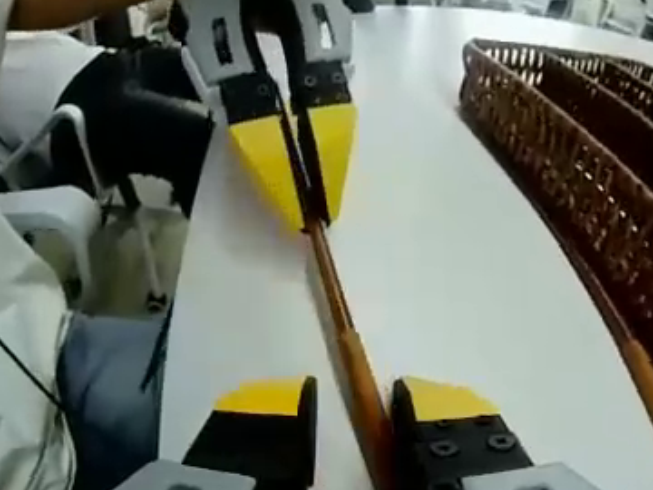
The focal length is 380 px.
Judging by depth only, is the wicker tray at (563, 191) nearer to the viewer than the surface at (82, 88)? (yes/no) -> yes
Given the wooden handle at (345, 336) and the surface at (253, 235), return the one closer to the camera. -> The closer one is the wooden handle at (345, 336).
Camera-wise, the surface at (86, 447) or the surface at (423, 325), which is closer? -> Should be the surface at (423, 325).
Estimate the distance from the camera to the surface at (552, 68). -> 10.2 in, roughly.
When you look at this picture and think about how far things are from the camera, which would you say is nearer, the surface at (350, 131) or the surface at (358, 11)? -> I'd say the surface at (350, 131).
